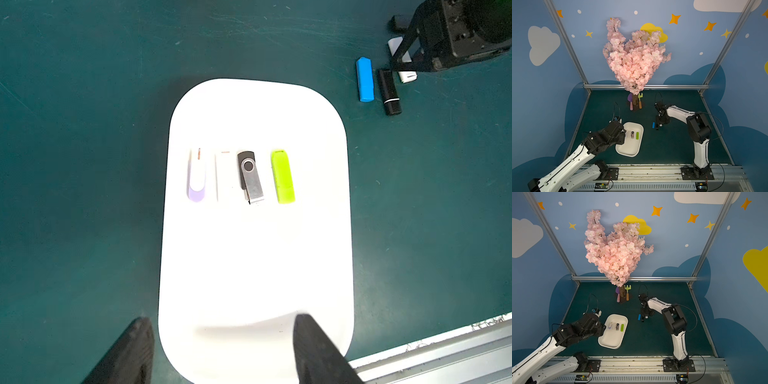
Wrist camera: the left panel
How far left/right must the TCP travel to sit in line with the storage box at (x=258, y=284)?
3.5 centimetres to the right, approximately.

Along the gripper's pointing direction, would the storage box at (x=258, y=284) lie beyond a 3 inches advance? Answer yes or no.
yes

